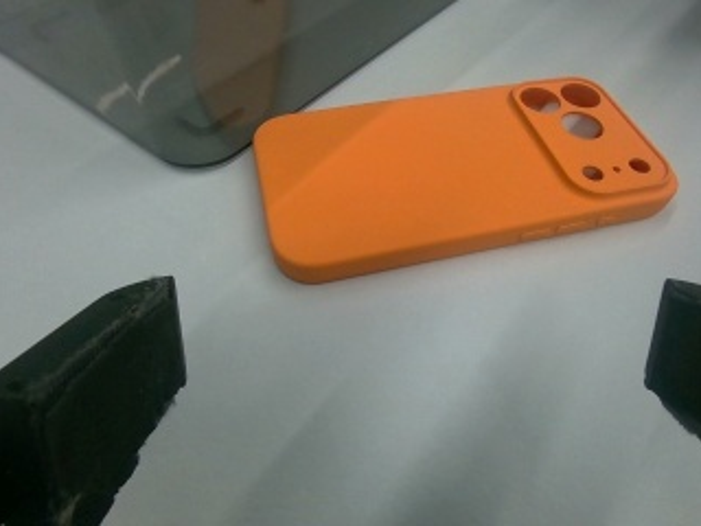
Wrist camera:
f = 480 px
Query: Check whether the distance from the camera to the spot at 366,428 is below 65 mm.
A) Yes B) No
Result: B
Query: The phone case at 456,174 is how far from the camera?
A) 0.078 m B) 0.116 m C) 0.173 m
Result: C
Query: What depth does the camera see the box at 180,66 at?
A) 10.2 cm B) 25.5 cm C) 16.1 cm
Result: C
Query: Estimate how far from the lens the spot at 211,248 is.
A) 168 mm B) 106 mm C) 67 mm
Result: A
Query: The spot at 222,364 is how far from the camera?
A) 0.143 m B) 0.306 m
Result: A
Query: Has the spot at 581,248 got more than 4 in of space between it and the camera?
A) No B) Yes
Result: B
